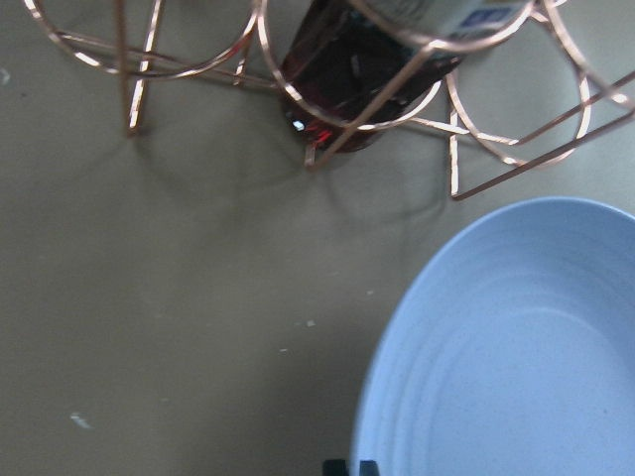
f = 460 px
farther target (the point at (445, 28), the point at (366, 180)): point at (366, 180)
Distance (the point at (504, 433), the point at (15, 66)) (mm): 276
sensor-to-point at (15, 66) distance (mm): 211
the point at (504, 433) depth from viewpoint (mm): 202
